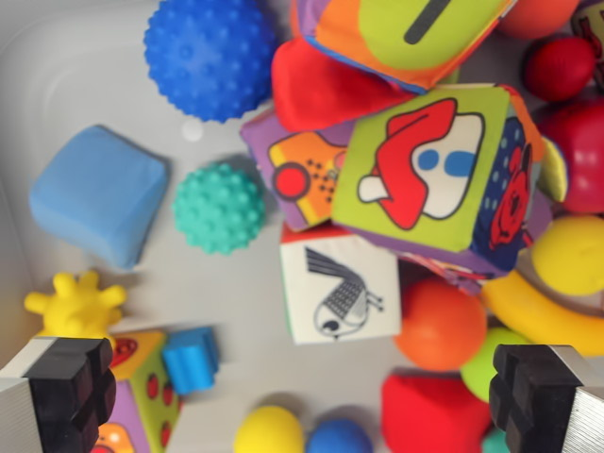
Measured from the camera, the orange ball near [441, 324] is 34.4 cm away.
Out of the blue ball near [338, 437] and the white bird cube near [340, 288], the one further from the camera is the blue ball.
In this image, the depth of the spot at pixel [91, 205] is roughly 34.9 cm.
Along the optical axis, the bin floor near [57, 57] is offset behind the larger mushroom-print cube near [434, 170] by 13.8 cm.
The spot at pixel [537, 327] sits 37.5 cm from the camera.
